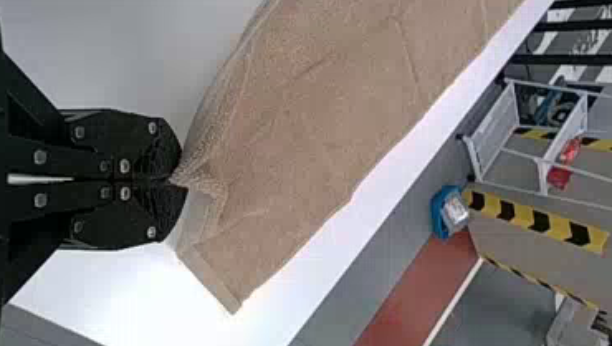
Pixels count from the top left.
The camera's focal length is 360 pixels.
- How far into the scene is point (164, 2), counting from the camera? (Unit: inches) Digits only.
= 11.6
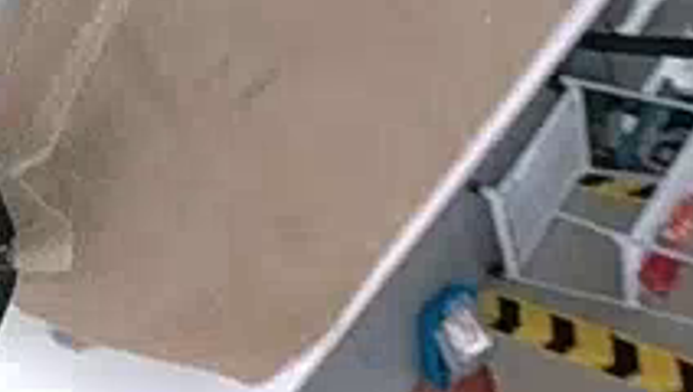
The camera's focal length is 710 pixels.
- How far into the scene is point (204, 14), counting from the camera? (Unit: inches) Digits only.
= 12.8
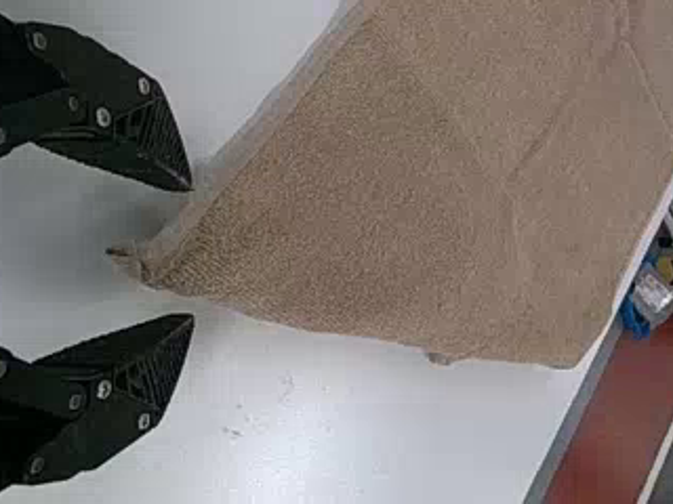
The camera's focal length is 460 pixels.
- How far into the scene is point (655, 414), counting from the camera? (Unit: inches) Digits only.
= 88.7
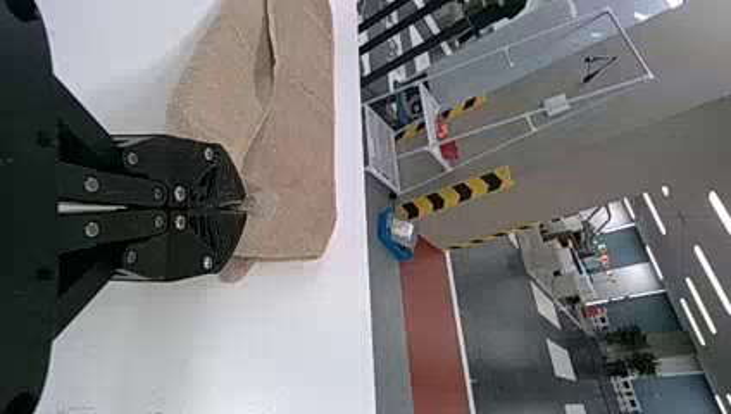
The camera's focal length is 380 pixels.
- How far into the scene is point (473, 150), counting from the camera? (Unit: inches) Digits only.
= 95.3
